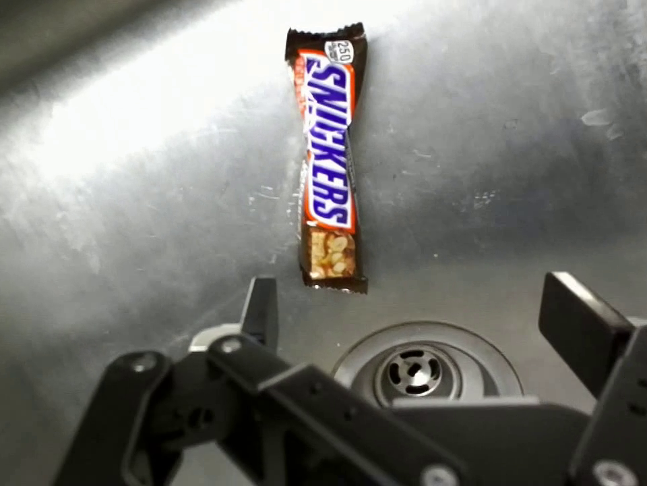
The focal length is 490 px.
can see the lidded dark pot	NO
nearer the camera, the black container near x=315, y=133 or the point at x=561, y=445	can't see any black container
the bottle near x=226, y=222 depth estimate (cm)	not visible
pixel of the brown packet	x=331, y=162
